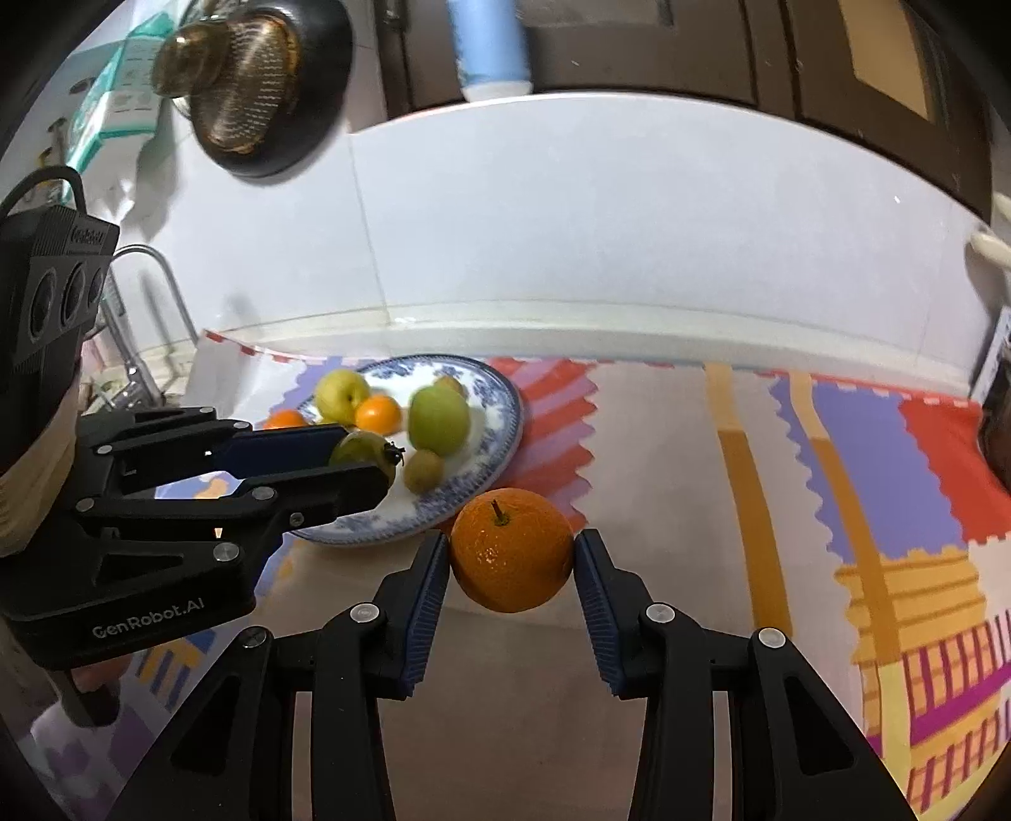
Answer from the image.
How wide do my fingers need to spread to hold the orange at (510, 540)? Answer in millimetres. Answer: Approx. 36 mm
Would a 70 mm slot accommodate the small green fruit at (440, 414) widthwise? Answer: Yes
